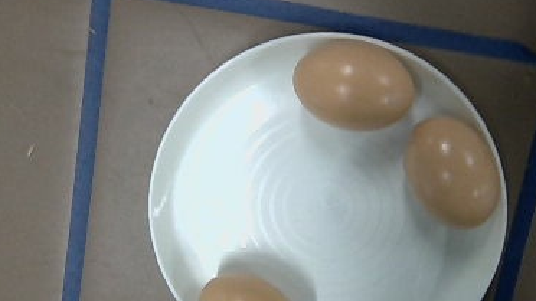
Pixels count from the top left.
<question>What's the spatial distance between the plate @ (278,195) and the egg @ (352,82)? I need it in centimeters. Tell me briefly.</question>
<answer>The segment joining the plate @ (278,195) and the egg @ (352,82) has a length of 8.1 cm.</answer>
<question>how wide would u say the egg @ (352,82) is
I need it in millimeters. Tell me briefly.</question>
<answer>The real-world width of the egg @ (352,82) is close to 57 mm.</answer>
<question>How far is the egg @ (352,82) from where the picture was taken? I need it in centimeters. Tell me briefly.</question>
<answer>Seen from the camera, the egg @ (352,82) lies at a depth of 30.9 cm.</answer>
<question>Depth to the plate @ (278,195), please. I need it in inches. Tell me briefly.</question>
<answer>The depth of the plate @ (278,195) is 14.0 in.</answer>
